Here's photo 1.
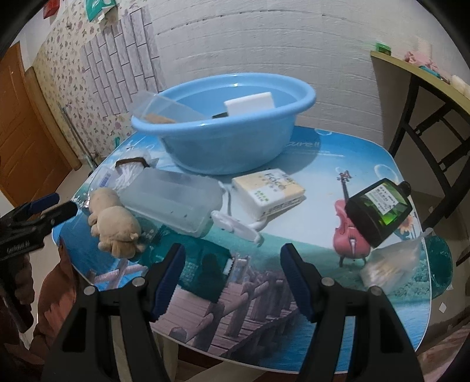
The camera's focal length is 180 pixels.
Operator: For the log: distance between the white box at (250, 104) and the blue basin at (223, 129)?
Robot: Around 4 centimetres, point to point.
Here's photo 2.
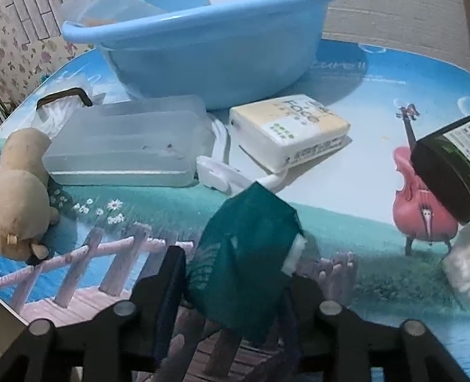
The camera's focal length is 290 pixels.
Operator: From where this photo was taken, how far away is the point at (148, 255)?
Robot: It's about 15 centimetres away.
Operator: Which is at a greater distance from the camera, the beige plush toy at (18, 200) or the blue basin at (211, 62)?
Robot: It's the blue basin.
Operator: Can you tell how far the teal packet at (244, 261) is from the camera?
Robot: Approximately 10 centimetres.
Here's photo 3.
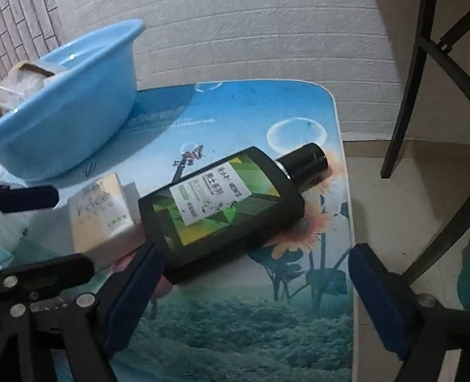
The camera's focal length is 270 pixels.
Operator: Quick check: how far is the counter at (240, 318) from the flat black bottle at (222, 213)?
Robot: That's roughly 6 centimetres.
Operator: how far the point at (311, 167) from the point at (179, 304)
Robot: It comes to 12 centimetres.
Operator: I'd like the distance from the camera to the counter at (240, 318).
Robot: It's roughly 13 centimetres from the lens.
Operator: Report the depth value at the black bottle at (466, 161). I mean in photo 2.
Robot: The camera is 13 centimetres from the black bottle at (466, 161).
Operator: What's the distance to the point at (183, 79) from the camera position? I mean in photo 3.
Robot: It's roughly 78 centimetres from the lens.
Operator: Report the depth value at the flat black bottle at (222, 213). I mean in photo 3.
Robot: 15 centimetres or so.
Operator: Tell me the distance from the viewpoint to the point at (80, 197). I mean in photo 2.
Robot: Close to 19 centimetres.
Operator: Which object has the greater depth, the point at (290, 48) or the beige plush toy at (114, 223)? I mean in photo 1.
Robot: The point at (290, 48), by depth.
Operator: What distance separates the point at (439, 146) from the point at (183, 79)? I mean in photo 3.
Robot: I'd say 97 centimetres.
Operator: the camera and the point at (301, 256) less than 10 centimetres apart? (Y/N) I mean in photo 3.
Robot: N
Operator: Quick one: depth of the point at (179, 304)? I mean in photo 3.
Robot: Estimated at 14 centimetres.
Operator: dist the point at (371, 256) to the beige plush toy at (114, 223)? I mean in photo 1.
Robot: Best guess: 25 centimetres.
